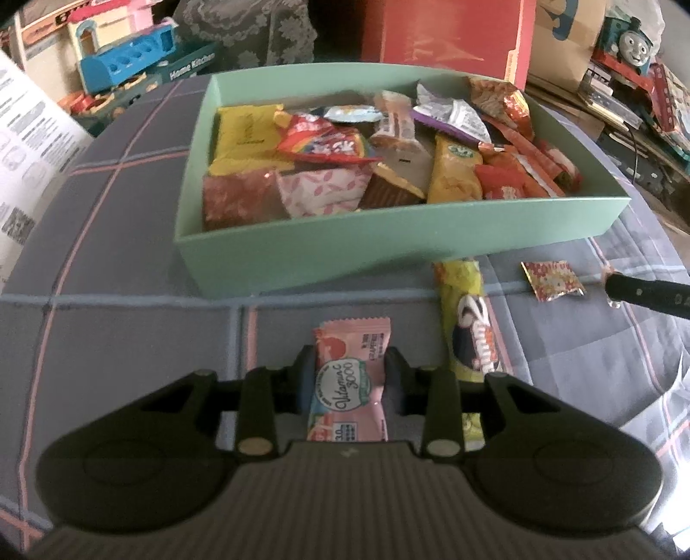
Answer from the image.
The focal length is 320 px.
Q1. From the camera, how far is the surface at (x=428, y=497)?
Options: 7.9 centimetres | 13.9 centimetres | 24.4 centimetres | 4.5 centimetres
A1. 4.5 centimetres

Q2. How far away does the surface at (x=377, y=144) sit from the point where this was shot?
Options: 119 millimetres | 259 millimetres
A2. 259 millimetres

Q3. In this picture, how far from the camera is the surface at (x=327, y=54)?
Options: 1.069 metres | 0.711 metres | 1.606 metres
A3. 0.711 metres

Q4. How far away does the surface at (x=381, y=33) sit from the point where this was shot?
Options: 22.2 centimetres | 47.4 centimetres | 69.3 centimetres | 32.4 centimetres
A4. 47.4 centimetres

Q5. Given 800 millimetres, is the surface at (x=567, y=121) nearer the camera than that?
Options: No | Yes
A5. Yes

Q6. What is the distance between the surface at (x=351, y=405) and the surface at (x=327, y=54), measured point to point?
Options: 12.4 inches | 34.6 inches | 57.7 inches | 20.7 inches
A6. 34.6 inches

